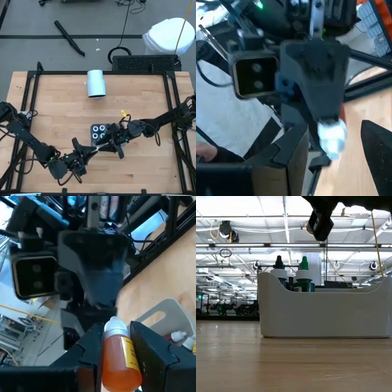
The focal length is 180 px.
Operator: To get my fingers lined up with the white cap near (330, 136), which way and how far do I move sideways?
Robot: left 3 mm
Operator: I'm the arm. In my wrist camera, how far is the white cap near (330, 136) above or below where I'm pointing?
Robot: down 4 mm
